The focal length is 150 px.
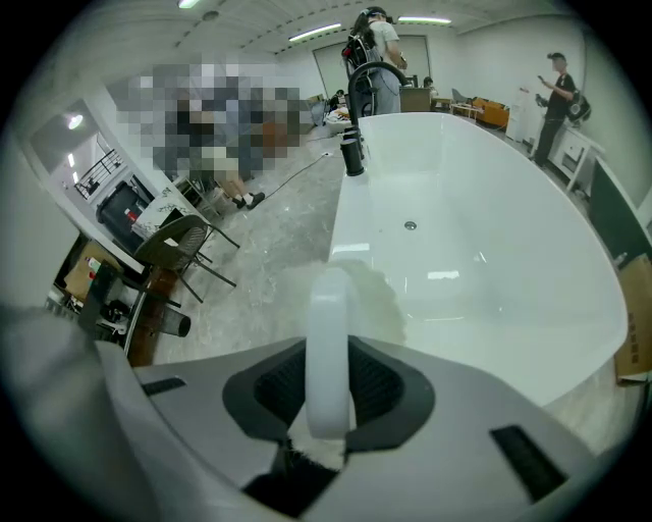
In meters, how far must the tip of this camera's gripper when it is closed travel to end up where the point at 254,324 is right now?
0.93

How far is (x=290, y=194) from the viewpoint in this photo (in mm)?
1578

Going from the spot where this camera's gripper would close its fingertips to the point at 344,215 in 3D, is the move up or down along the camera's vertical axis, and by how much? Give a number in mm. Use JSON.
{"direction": "up", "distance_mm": 146}

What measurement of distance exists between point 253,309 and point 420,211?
1.20m

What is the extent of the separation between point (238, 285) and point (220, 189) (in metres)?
1.74

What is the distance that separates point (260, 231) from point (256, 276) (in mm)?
499

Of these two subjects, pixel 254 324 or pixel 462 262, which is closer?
pixel 462 262

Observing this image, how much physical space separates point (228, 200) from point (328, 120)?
2474mm

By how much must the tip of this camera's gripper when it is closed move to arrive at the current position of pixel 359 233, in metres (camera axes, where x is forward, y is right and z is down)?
(0.161, 0.058, -0.104)

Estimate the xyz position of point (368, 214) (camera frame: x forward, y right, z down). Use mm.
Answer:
(287, 74, -93)

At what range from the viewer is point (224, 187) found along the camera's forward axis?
5.072 feet

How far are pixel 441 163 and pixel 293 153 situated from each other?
2.66 metres

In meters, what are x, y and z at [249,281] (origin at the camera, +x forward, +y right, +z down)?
(1.044, -0.593, 0.140)

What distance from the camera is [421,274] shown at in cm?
63.5

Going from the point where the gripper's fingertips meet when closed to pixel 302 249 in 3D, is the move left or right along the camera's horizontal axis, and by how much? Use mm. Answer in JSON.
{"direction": "left", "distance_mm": 192}

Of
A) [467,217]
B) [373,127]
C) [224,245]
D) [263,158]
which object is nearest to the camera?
[467,217]

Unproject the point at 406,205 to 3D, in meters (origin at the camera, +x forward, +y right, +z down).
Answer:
(0.870, 0.477, -0.357)

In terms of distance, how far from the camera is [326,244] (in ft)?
3.40

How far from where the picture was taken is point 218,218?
6.187 ft

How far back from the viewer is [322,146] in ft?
7.70

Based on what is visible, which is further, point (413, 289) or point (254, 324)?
point (254, 324)

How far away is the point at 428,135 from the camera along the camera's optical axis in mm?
793

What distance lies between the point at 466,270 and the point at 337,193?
3.802ft

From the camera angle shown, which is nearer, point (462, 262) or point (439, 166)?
point (462, 262)

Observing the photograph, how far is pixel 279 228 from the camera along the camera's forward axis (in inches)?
50.27

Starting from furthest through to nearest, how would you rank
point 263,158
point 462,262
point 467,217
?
point 263,158, point 467,217, point 462,262

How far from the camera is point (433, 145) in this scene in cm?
82.6
